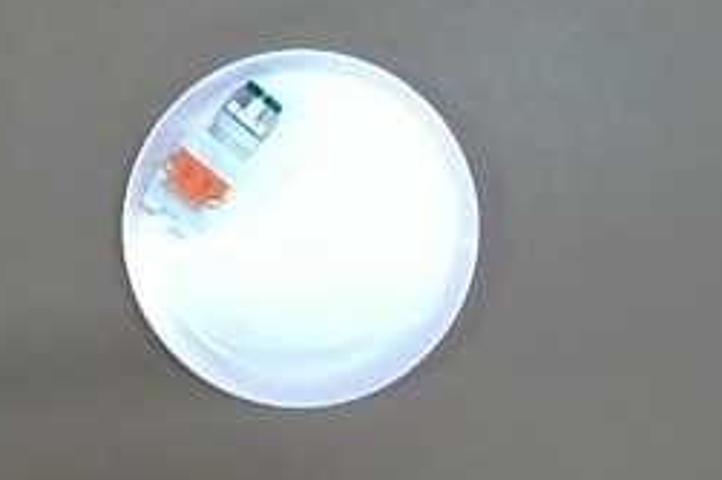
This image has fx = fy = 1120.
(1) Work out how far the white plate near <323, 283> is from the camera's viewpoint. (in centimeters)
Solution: 59.6 centimeters
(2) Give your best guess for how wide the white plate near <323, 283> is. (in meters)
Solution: 0.183 meters
